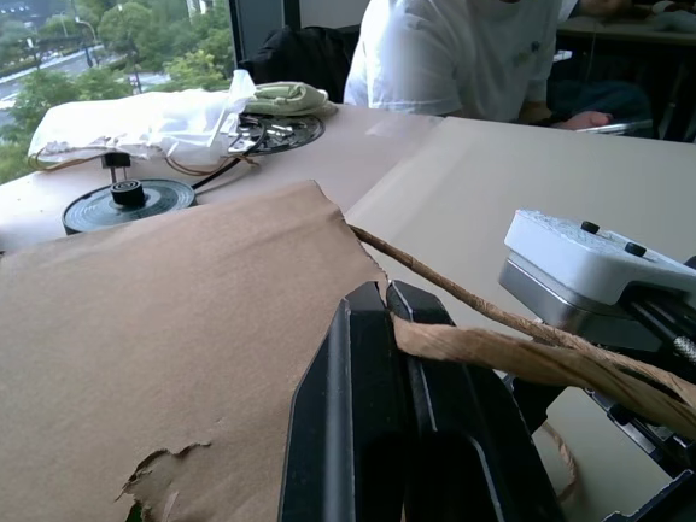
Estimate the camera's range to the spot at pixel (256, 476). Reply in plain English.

The distance between the lens and the spot at pixel (256, 476) is 9.5 cm.

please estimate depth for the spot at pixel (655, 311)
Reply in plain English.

The spot at pixel (655, 311) is at a depth of 11.5 cm.

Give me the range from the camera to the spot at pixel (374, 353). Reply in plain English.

The estimated depth of the spot at pixel (374, 353) from the camera is 6.6 cm.

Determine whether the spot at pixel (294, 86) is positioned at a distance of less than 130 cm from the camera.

yep

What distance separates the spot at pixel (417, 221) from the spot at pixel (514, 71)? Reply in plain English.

The spot at pixel (417, 221) and the spot at pixel (514, 71) are 62.8 cm apart.

